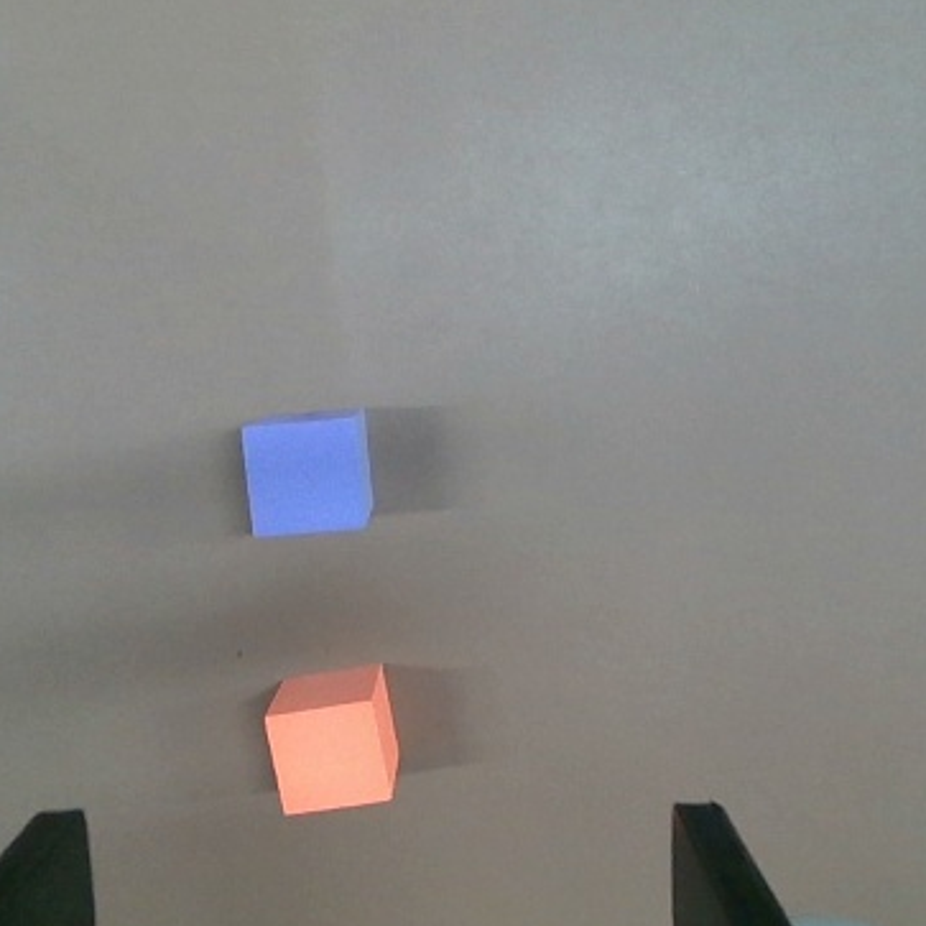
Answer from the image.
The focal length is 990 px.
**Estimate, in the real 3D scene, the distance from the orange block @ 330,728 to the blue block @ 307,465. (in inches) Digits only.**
5.8

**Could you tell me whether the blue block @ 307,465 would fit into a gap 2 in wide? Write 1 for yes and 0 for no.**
0

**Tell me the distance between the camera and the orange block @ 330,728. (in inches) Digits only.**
21.5

